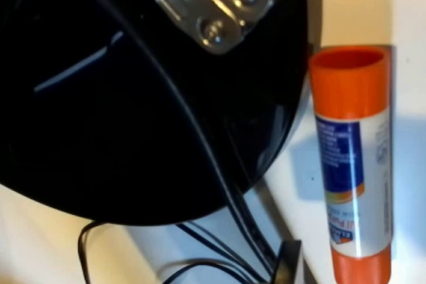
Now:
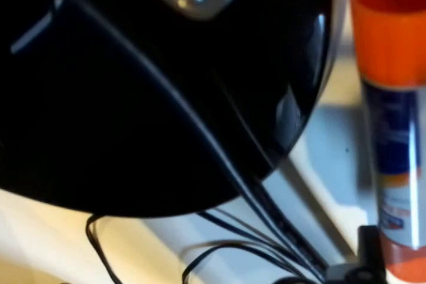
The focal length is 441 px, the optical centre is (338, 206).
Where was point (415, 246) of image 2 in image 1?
[358, 257]
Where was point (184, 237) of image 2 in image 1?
[165, 253]
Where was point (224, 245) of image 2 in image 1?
[199, 263]
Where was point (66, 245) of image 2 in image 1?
[55, 259]
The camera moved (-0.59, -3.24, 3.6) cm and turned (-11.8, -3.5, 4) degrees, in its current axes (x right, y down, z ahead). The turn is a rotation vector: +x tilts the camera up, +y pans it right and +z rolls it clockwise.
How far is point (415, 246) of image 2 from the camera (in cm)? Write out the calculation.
Match in image 1: (358, 257)
Lens distortion: small
Corrected for the turn = (358, 257) rotated by (11.8, 3.5, -4) degrees = (385, 163)
Shift in y = 163 - 246 = -83 px
Pixels from centre = 163 - 206 = -43 px
Depth = (focal length * move down - pixels from centre * move ahead) / shift = (441 * (-3.24) - (-43) * 3.6) / (-83) = (-1428.84 - (-154.8)) / (-83) = -1274.04 / (-83) = 15.3 cm
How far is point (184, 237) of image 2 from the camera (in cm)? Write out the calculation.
Match in image 1: (165, 253)
Lens distortion: small
Corrected for the turn = (165, 253) rotated by (11.8, 3.5, -4) degrees = (196, 173)
Shift in y = 173 - 237 = -64 px
Pixels from centre = 173 - 206 = -33 px
Depth = (focal length * move down - pixels from centre * move ahead) / shift = (441 * (-3.24) - (-33) * 3.6) / (-64) = (-1428.84 - (-118.8)) / (-64) = -1310.04 / (-64) = 20.5 cm
